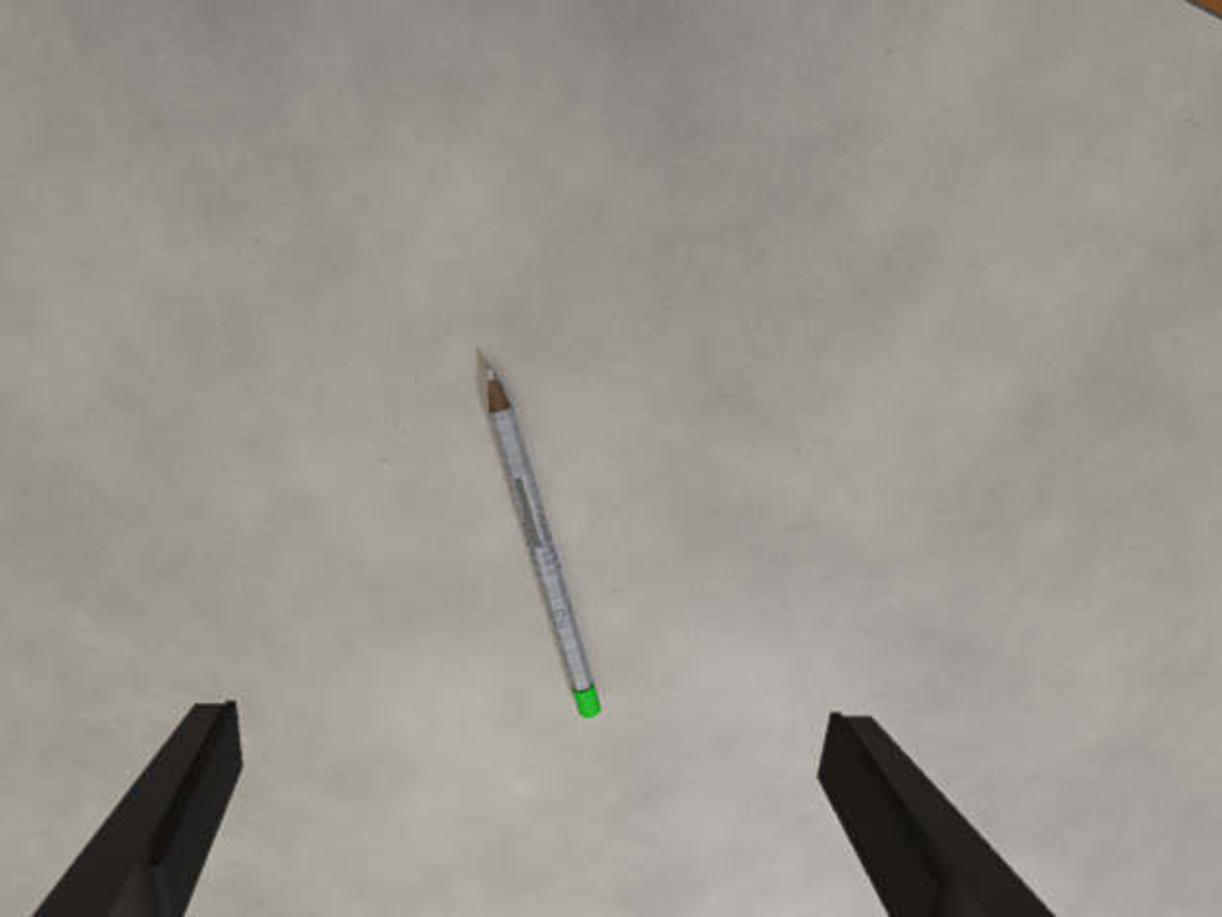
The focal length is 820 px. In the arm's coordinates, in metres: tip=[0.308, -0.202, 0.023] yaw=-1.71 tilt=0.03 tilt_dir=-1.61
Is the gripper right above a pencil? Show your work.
Pencil: pixel (541, 547)
Spot straight below the gripper: (505, 500)
Error right in the image: about 0.011 m
Error up in the image: about -0.012 m
Image right, in the arm's axes = (cos(yaw), sin(yaw)) = (cos(-1.71), sin(-1.71)) = (-0.139, -0.990)
Image up, in the arm's axes = (-sin(yaw), cos(yaw)) = (0.990, -0.139)
Move = error right * image right + error up * image up = 0.011 * (-0.139, -0.990) + (-0.012) * (0.990, -0.139) = (-0.013, -0.009) m
Target = tip + move = (0.308, -0.202) + (-0.013, -0.009) = (0.295, -0.211) m
Distance to move = sqrt((-0.013)^2 + (-0.009)^2) = 0.016 m
Lined up (within 0.02 m)? 0.016 < 0.02, so yes
